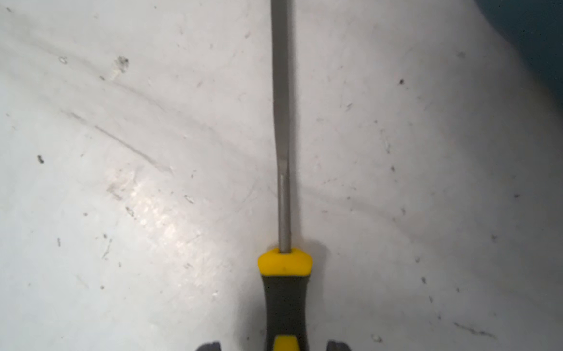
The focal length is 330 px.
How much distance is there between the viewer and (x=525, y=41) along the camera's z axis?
0.098 metres

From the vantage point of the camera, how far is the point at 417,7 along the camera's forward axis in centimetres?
10.1

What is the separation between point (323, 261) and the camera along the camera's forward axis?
10.6 centimetres

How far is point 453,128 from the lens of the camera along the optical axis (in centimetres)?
10.2

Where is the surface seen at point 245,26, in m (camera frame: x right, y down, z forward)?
(-0.012, -0.044, 0.104)

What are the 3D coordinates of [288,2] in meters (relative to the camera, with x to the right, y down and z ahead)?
(0.002, -0.051, 0.103)

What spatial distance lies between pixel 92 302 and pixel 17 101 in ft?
0.228

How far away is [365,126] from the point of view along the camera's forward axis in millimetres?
103

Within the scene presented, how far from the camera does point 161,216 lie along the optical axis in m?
0.108

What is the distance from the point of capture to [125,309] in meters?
0.111

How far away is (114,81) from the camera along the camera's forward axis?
0.351 ft

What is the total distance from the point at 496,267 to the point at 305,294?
0.198 ft

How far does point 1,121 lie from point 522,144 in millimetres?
171

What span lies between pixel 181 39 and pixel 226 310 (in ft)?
0.279

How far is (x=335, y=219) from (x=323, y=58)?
0.048 m

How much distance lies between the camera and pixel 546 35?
0.097 meters

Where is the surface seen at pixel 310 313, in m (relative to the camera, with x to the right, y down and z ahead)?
(0.009, 0.043, 0.108)
